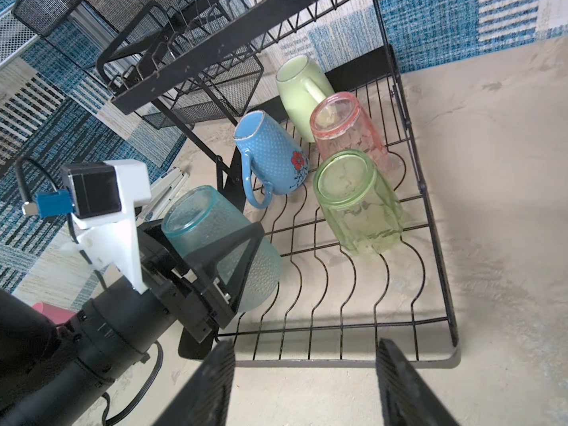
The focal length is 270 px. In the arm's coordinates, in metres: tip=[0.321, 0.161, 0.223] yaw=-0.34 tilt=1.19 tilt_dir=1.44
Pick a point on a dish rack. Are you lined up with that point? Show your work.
Dish rack: at (344, 300)
Going straight down, the gripper lands at: (414, 407)
Error right in the picture ≈ -0.055 m
Error up in the picture ≈ 0.098 m
Picture right, in the arm's axes = (cos(yaw), sin(yaw)) = (cos(-0.34), sin(-0.34)) = (0.943, -0.333)
Picture up, in the arm's axes = (-sin(yaw), cos(yaw)) = (0.333, 0.943)
Move = error right * picture right + error up * picture up = -0.055 * (0.943, -0.333) + 0.098 * (0.333, 0.943) = (-0.019, 0.111) m
Goal = tip + move = (0.321, 0.161) + (-0.019, 0.111) = (0.302, 0.272) m
Distance to move = sqrt((-0.019)^2 + 0.111^2) = 0.113 m
Lined up (within 0.02 m)? 0.113 >= 0.02, so no
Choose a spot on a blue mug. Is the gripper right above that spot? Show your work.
Blue mug: at (275, 159)
Going straight down, the gripper lands at: (414, 407)
Error right in the picture ≈ -0.109 m
Error up in the picture ≈ 0.264 m
Picture right, in the arm's axes = (cos(yaw), sin(yaw)) = (cos(-0.34), sin(-0.34)) = (0.943, -0.333)
Picture up, in the arm's axes = (-sin(yaw), cos(yaw)) = (0.333, 0.943)
Move = error right * picture right + error up * picture up = -0.109 * (0.943, -0.333) + 0.264 * (0.333, 0.943) = (-0.015, 0.285) m
Goal = tip + move = (0.321, 0.161) + (-0.015, 0.285) = (0.306, 0.446) m
Distance to move = sqrt((-0.015)^2 + 0.285^2) = 0.285 m
Lined up (within 0.02 m)? 0.285 >= 0.02, so no
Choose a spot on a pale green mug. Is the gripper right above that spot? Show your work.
Pale green mug: at (304, 87)
Going straight down, the gripper lands at: (414, 407)
Error right in the picture ≈ -0.047 m
Error up in the picture ≈ 0.341 m
Picture right, in the arm's axes = (cos(yaw), sin(yaw)) = (cos(-0.34), sin(-0.34)) = (0.943, -0.333)
Picture up, in the arm's axes = (-sin(yaw), cos(yaw)) = (0.333, 0.943)
Move = error right * picture right + error up * picture up = -0.047 * (0.943, -0.333) + 0.341 * (0.333, 0.943) = (0.069, 0.337) m
Goal = tip + move = (0.321, 0.161) + (0.069, 0.337) = (0.390, 0.498) m
Distance to move = sqrt(0.069^2 + 0.337^2) = 0.344 m
Lined up (within 0.02 m)? 0.344 >= 0.02, so no
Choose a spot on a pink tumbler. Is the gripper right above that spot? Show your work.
Pink tumbler: at (344, 129)
Going straight down, the gripper lands at: (414, 407)
Error right in the picture ≈ 0.000 m
Error up in the picture ≈ 0.235 m
Picture right, in the arm's axes = (cos(yaw), sin(yaw)) = (cos(-0.34), sin(-0.34)) = (0.943, -0.333)
Picture up, in the arm's axes = (-sin(yaw), cos(yaw)) = (0.333, 0.943)
Move = error right * picture right + error up * picture up = 0.000 * (0.943, -0.333) + 0.235 * (0.333, 0.943) = (0.078, 0.222) m
Goal = tip + move = (0.321, 0.161) + (0.078, 0.222) = (0.399, 0.383) m
Distance to move = sqrt(0.078^2 + 0.222^2) = 0.235 m
Lined up (within 0.02 m)? 0.235 >= 0.02, so no
